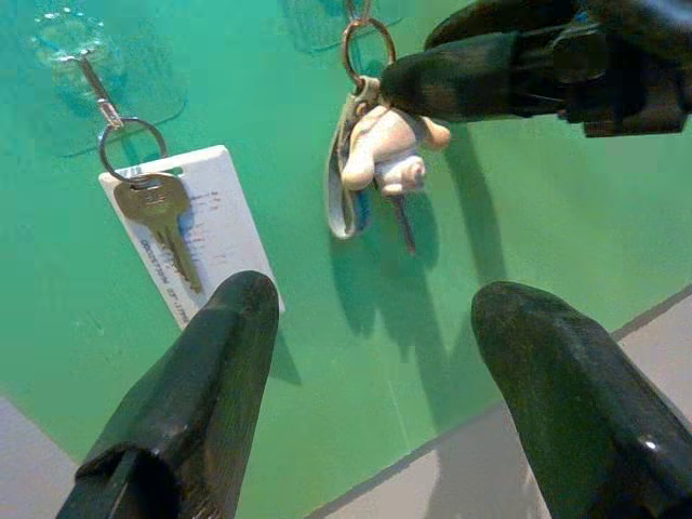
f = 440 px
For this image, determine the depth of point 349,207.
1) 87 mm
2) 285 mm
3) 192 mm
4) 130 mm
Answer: 3
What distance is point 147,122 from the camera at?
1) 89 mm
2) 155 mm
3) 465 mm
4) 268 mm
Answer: 2
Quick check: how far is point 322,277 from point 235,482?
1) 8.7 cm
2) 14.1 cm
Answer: 2
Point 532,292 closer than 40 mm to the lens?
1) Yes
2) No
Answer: 2
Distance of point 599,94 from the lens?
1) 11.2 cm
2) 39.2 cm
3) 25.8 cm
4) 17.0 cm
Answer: 1
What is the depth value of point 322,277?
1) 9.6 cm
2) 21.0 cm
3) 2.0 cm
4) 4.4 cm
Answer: 2
